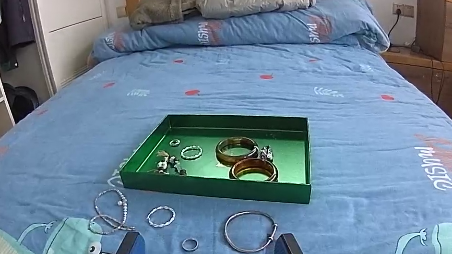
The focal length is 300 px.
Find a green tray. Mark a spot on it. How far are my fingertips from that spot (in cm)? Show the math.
Where the fingertips would meet: at (212, 243), depth ~ 12.9 cm
Green tray: at (287, 136), depth ~ 56.9 cm
Ahead = object depth - fingertip depth = 56.9 - 12.9 = 44.0 cm
Right of the fingertips ~ 15.1 cm
Down from the fingertips ~ -8.7 cm
Distance = sqrt(ahead**2 + right**2 + down**2) = sqrt(44.0**2 + 15.1**2 + (-8.7)**2) = 47.3 cm
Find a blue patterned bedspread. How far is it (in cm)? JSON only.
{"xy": [412, 218], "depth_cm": 34.4}
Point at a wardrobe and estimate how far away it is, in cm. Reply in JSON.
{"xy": [68, 21], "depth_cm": 154.1}
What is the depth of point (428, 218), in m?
0.337
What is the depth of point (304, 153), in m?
0.514
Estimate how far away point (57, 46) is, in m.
1.483
